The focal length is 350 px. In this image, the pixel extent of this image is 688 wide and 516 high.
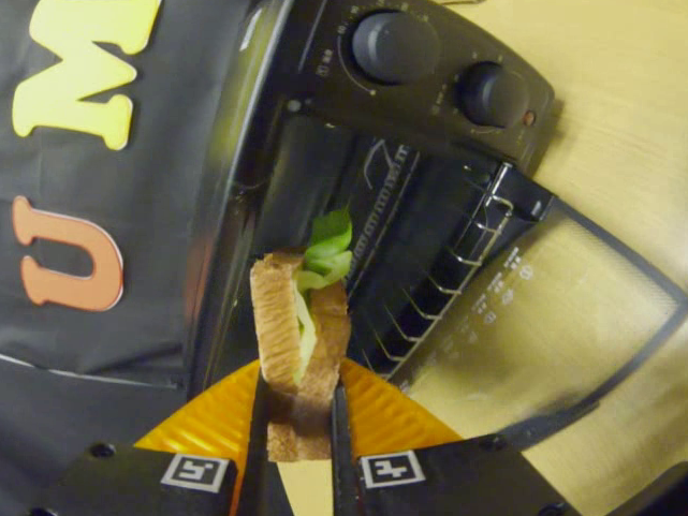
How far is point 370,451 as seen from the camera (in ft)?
0.264

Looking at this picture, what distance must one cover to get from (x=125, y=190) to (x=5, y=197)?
33.4 centimetres

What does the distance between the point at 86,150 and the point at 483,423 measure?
749 mm

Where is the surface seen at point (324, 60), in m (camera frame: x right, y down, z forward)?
(-0.005, -0.080, 0.106)

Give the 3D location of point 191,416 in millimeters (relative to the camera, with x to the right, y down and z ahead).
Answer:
(-44, 57, 90)

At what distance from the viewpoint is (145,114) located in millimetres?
496

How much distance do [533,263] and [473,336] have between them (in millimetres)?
78

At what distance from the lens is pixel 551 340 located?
188 millimetres

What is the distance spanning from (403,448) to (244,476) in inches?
1.63

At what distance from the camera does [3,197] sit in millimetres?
494

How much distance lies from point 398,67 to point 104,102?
61.7 centimetres

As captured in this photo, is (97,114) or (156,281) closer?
(97,114)

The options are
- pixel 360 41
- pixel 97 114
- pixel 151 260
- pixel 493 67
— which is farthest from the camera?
pixel 151 260

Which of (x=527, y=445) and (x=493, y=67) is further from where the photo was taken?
(x=527, y=445)

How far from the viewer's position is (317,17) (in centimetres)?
9.5

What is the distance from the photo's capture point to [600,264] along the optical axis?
165 mm

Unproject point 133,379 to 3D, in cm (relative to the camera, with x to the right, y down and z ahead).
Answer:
(-58.6, 41.7, 82.6)

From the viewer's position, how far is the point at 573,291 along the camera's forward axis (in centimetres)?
18.0

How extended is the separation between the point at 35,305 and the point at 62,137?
526mm

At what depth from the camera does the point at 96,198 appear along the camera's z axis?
1.837 ft

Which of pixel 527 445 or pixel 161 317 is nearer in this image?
pixel 527 445

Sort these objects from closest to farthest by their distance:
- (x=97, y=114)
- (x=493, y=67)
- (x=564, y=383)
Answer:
1. (x=493, y=67)
2. (x=564, y=383)
3. (x=97, y=114)

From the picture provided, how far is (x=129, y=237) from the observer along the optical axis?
0.620 meters
